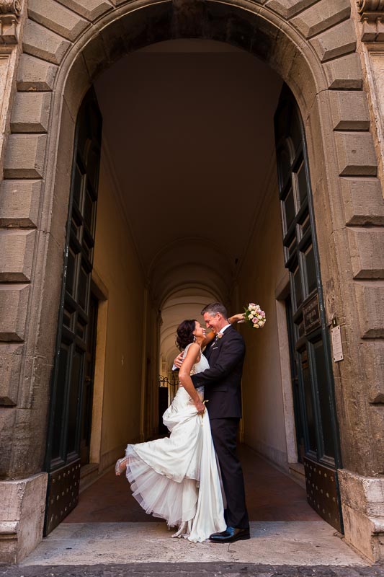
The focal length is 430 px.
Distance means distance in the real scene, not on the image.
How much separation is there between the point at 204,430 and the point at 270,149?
18.2ft

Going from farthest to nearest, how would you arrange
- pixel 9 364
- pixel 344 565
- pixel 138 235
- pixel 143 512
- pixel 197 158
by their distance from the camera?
pixel 138 235, pixel 197 158, pixel 143 512, pixel 9 364, pixel 344 565

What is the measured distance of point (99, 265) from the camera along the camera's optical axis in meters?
6.45

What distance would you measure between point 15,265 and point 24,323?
1.42 feet

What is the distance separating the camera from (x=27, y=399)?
2920 mm

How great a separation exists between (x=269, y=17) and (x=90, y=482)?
5.53m

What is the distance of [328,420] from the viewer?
132 inches

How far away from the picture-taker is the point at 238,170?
8.23 metres

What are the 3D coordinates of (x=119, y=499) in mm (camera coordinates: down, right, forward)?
(2216, -757, 4562)

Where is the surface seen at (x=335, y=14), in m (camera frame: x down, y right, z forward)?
(-2.43, 1.27, 3.85)

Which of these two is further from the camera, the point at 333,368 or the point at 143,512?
the point at 143,512

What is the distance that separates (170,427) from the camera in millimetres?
3412

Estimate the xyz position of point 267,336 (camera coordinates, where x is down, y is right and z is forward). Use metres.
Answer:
(0.89, 1.41, 8.07)

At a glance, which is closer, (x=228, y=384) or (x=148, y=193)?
(x=228, y=384)

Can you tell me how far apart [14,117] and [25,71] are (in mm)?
458

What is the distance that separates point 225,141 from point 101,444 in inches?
211

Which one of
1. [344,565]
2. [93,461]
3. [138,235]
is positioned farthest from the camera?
[138,235]

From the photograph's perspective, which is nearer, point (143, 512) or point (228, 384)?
point (228, 384)

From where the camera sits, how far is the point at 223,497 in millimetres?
3234

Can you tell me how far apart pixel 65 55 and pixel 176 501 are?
374 cm

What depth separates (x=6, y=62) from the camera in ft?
11.7

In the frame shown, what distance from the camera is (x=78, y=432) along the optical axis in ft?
13.6

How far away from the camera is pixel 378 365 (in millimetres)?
2914
